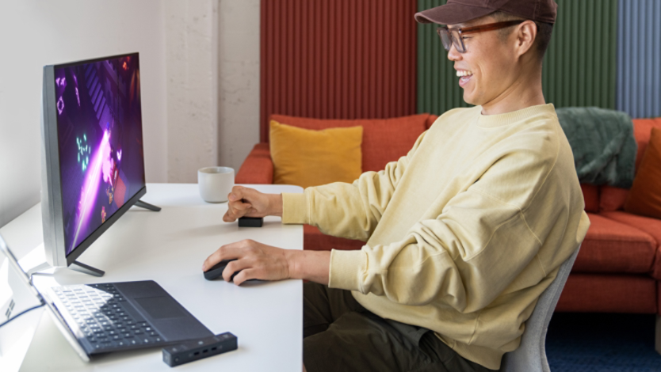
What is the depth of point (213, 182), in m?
1.684
